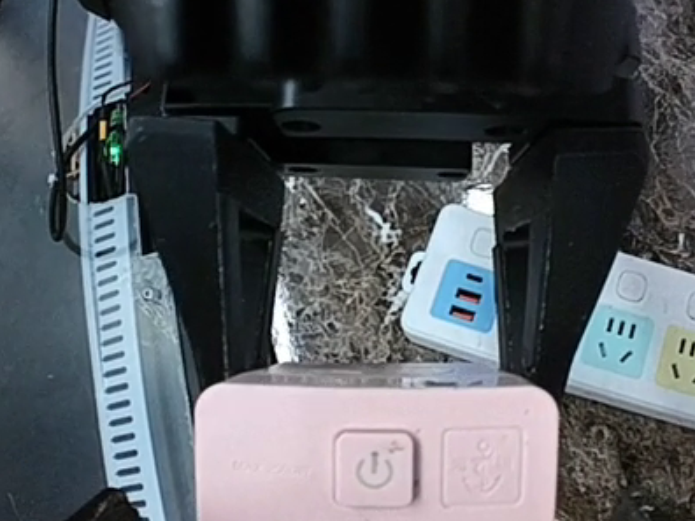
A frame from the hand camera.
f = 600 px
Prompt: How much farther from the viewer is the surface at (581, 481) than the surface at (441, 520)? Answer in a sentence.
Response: Seen from the camera, the surface at (581, 481) lies further off than the surface at (441, 520) by about 20.9 cm.

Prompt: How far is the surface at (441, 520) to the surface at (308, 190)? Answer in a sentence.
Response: Measured in 3D, the distance from the surface at (441, 520) to the surface at (308, 190) is 31.6 cm.

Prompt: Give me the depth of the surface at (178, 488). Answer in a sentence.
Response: The camera sees the surface at (178, 488) at a depth of 33.9 cm.

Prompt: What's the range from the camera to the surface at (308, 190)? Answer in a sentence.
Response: The distance from the camera to the surface at (308, 190) is 39.0 cm.

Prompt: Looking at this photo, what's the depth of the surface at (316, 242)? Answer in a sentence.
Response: The surface at (316, 242) has a depth from the camera of 37.7 cm.

